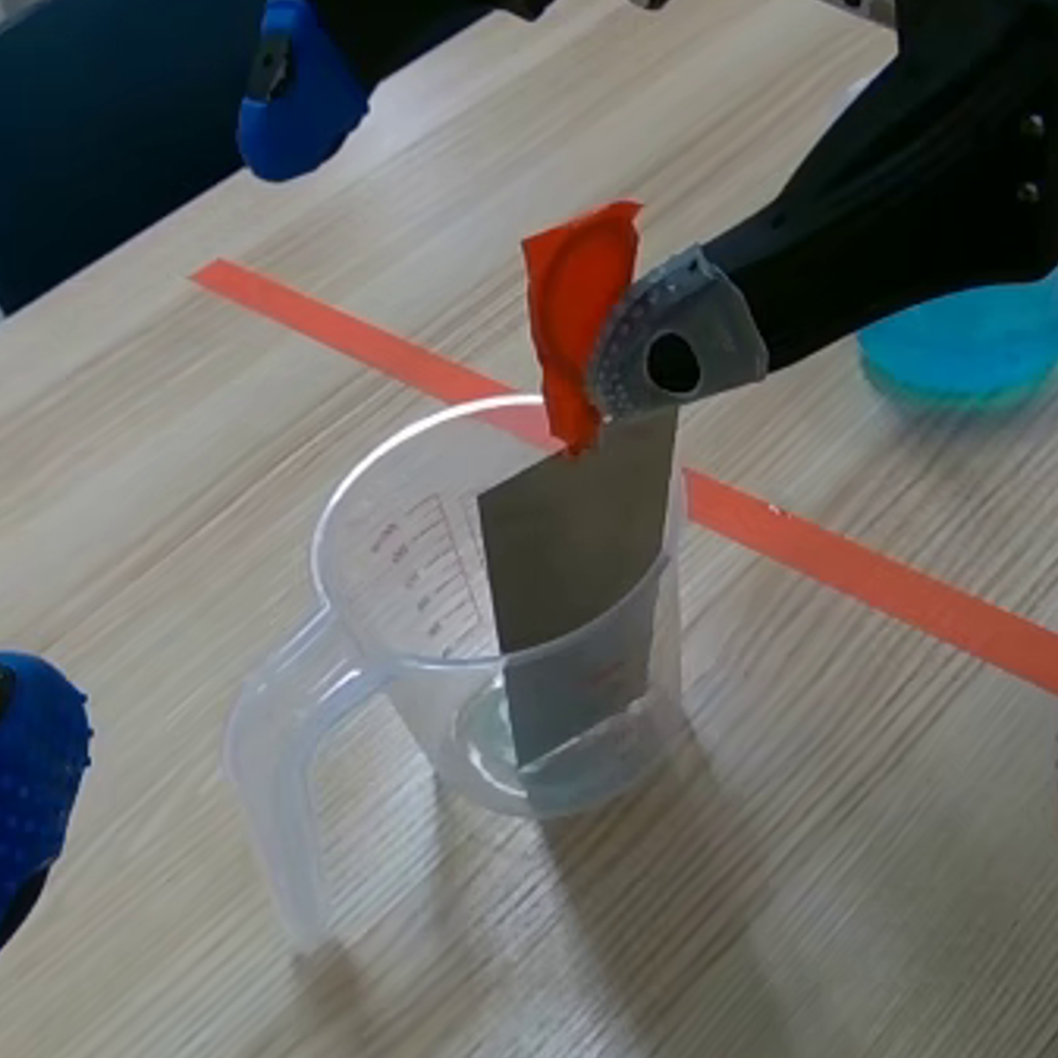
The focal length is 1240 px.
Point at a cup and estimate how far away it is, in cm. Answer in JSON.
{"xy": [441, 707], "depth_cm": 30.5}
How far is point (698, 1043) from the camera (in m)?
0.299
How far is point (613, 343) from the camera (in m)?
0.209
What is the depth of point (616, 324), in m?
0.207
